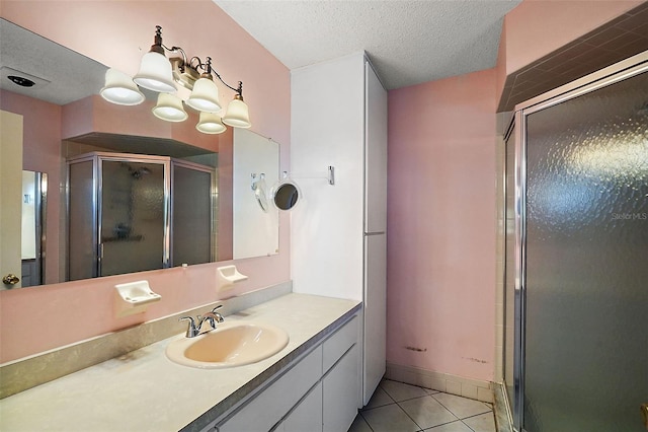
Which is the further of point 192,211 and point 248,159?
point 248,159

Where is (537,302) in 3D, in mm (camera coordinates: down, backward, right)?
(461, -1568, 1135)

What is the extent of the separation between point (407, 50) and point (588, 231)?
1.47 meters

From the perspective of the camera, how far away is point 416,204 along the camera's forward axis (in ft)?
8.00

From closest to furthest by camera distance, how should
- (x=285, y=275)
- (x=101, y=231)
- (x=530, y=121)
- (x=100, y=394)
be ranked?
(x=100, y=394) < (x=101, y=231) < (x=530, y=121) < (x=285, y=275)

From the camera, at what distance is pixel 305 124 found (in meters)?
2.13

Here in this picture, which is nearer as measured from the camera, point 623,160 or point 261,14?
point 623,160

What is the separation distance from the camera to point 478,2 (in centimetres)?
152

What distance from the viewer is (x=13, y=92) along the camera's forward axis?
2.85 ft

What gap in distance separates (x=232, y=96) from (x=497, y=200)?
1961mm

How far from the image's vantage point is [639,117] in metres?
1.12

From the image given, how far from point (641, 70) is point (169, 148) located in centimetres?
191

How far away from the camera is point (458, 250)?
7.58 ft

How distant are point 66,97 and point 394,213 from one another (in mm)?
2144

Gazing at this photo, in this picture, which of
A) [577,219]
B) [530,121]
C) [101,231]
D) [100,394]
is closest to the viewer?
[100,394]

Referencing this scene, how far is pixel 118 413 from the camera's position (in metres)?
0.77

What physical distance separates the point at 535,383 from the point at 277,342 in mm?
1401

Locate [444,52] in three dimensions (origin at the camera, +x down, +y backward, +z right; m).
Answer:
(-1.10, -1.99, 0.82)

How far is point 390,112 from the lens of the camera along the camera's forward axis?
8.37ft

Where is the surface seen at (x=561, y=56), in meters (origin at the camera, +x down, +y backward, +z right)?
(-0.77, -1.41, 1.14)

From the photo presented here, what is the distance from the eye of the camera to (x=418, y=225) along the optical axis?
2.43 metres

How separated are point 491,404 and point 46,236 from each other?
2.76 meters

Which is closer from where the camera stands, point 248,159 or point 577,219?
point 577,219
